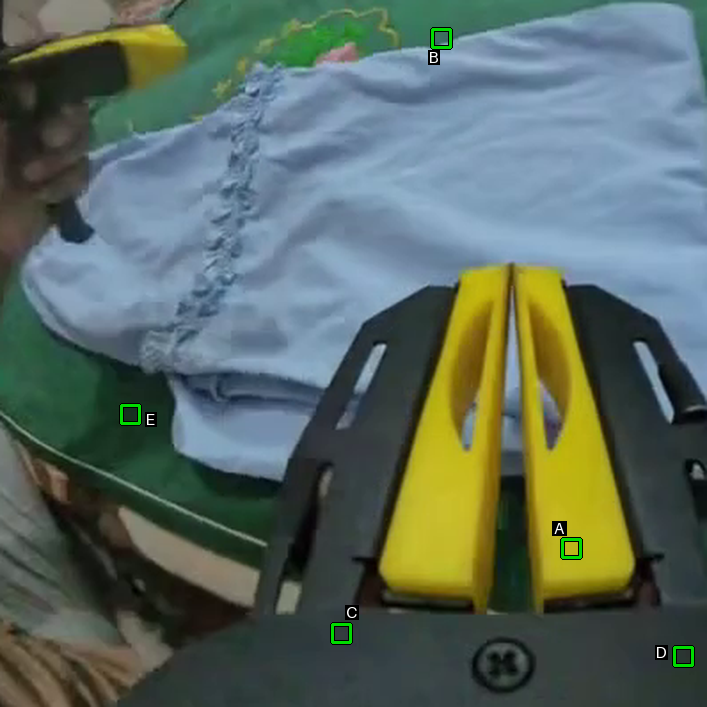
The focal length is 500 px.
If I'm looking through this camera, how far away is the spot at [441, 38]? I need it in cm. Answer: 49.4
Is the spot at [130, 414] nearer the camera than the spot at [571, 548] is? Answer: No
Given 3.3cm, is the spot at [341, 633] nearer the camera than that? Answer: No
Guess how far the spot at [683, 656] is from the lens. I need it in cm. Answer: 4.1
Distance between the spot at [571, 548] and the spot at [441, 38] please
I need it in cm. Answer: 58.0
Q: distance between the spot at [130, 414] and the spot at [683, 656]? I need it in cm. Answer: 55.5
